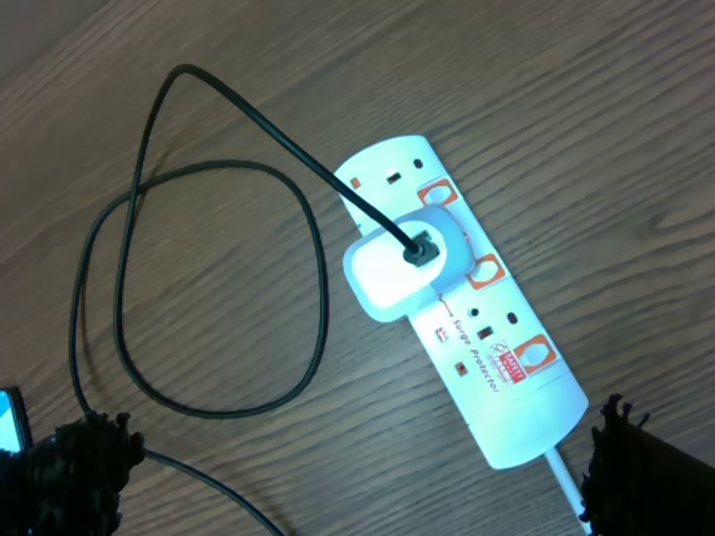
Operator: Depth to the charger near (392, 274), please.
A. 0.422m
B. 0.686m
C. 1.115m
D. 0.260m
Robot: D
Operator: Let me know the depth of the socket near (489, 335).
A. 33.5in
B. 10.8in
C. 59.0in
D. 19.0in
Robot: B
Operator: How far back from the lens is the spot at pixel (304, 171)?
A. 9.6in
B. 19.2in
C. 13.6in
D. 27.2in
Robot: C
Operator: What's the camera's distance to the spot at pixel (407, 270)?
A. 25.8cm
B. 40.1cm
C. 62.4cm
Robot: A
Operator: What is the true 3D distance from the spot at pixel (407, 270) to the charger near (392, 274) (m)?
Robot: 0.009m
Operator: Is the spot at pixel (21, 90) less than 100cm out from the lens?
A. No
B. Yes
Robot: B
